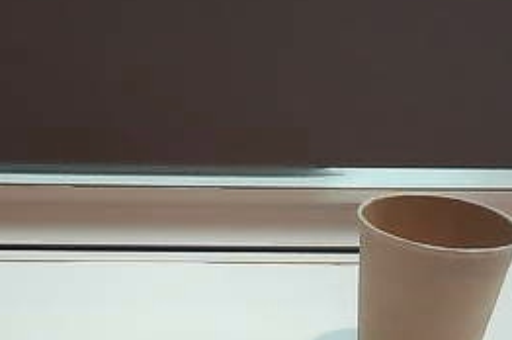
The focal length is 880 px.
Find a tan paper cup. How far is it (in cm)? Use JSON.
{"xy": [436, 251], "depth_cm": 39.3}
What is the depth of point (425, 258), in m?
0.396
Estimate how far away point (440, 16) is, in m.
0.670
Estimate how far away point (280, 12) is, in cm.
66.1
